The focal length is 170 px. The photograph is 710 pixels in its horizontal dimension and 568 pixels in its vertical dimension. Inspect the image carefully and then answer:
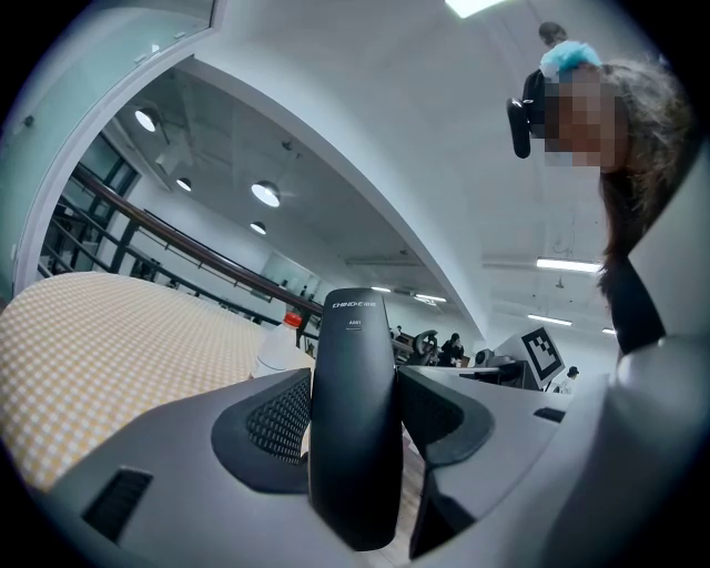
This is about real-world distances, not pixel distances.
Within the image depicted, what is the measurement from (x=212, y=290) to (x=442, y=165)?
6.967 meters

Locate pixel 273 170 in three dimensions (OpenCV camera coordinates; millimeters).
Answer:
(-1732, -2498, 2996)

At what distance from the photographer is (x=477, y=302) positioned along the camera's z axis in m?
3.591

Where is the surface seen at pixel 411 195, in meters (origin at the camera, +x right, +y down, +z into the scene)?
(0.668, -1.052, 1.763)

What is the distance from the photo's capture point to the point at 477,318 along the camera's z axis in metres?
3.635

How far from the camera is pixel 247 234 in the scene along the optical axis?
201.55 inches

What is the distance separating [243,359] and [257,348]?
13.4cm

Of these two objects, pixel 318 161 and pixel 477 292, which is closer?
pixel 318 161

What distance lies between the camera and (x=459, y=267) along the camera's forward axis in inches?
107.31

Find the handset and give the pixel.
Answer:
(353, 366)

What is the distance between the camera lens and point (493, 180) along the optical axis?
180.4 cm

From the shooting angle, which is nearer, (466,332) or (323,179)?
(323,179)

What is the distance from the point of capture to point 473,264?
10.686ft

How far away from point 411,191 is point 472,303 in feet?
9.380

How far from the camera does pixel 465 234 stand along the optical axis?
282.1 cm

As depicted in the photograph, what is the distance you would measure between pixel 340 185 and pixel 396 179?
5.756ft

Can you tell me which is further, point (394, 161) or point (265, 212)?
point (265, 212)

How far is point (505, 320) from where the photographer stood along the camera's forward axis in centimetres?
437.1
